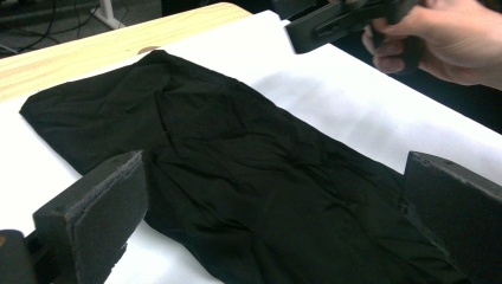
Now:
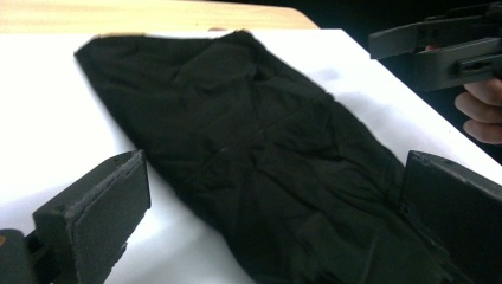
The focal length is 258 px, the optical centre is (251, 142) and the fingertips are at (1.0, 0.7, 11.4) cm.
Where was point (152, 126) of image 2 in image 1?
[85, 150]
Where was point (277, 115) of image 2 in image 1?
[186, 115]
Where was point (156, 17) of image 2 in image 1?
[89, 55]
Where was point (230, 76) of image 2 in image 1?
[147, 92]
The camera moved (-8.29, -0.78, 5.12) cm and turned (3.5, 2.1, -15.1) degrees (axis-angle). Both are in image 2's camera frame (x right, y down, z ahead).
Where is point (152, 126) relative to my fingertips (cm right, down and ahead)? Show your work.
In image 1: (85, 150)
Lens distortion: small
Without the rotation = (85, 150) rotated by (-3.5, -2.1, 15.1) degrees = (73, 120)
Shift in x = 73 - 152 = -79 px
Pixels from centre = 73 - 251 = -178 px
Depth = (focal length * move right - pixels from centre * move ahead) / shift = (258 * (-8.29) - (-178) * 5.12) / (-79) = (-2138.82 - (-911.36)) / (-79) = -1227.46 / (-79) = 15.5 cm
Right of the camera = (x - centre x) * depth / focal length = (152 - 251) * 15.5 / 258 = -5.9 cm
Down from the camera = (y - centre y) * depth / focal length = (126 - 142) * 15.5 / 258 = -1.0 cm
Offset = (right, down, depth) - fingertips = (-5.9, -1.0, 15.5) - (1.0, 0.7, 11.4) = (-6.9, -1.7, 4.1) cm
Between the fingers? no
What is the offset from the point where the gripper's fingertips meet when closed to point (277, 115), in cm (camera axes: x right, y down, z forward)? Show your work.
In image 1: (186, 115)
Lens distortion: small
Without the rotation = (186, 115) rotated by (-3.5, -2.1, 15.1) degrees = (184, 113)
Shift in x = 184 - 277 = -93 px
Pixels from centre = 184 - 251 = -67 px
Depth = (focal length * move right - pixels from centre * move ahead) / shift = (258 * (-8.29) - (-67) * 5.12) / (-93) = (-2138.82 - (-343.04)) / (-93) = -1795.78 / (-93) = 19.3 cm
Right of the camera = (x - centre x) * depth / focal length = (277 - 251) * 19.3 / 258 = 1.9 cm
Down from the camera = (y - centre y) * depth / focal length = (115 - 142) * 19.3 / 258 = -2.0 cm
Offset = (right, down, depth) - fingertips = (1.9, -2.0, 19.3) - (1.0, 0.7, 11.4) = (0.9, -2.7, 7.9) cm
Between the fingers? no
